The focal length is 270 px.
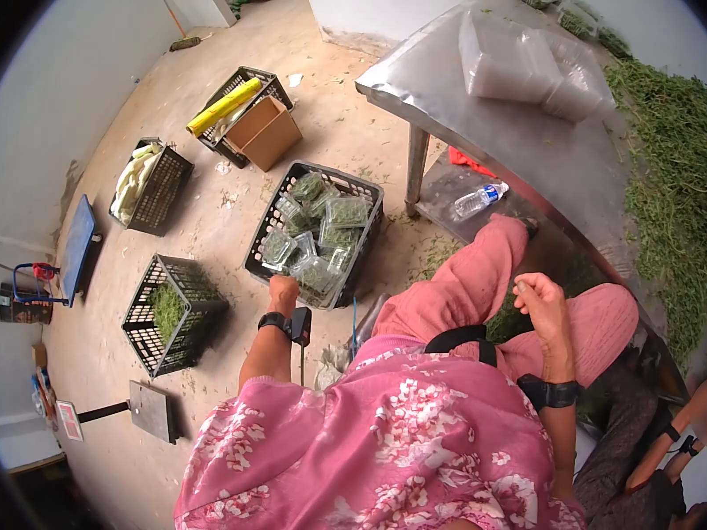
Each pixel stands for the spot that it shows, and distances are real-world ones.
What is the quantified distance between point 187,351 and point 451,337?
129.0cm

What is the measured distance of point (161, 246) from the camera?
1319 mm

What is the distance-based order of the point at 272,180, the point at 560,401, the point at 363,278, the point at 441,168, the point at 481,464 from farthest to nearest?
the point at 272,180 > the point at 363,278 > the point at 441,168 > the point at 560,401 > the point at 481,464

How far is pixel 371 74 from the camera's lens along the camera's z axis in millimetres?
351

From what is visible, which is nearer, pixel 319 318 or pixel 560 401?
pixel 560 401

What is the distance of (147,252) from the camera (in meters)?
1.33

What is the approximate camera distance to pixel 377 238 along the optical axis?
1127 mm

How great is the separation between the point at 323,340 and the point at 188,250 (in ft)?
2.87

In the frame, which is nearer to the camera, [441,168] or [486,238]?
[486,238]

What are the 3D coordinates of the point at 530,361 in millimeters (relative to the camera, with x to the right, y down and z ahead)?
(285, 155, 350)

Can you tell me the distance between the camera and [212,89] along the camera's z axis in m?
1.37

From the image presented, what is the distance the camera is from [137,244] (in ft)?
4.48

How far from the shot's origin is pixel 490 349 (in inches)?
14.24

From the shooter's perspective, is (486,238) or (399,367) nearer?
(399,367)

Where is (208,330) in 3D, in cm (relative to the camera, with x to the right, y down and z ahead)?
(-72.4, 31.9, 118.1)

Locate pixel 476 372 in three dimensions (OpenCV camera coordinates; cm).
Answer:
(13.8, 12.1, 26.6)

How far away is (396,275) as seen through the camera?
1.07 metres

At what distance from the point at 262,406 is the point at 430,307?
27.1 centimetres

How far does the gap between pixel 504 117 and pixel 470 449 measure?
417 millimetres

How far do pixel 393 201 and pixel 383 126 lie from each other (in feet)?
1.27

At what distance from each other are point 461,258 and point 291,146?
1077mm

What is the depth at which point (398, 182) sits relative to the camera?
1.14 m

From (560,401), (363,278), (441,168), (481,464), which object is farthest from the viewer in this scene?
(363,278)
